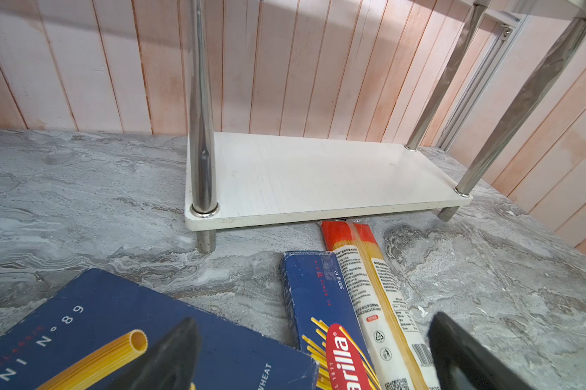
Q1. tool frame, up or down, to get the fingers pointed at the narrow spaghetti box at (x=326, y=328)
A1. Down.

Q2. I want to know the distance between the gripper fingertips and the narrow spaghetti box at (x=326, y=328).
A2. 0.152 m.

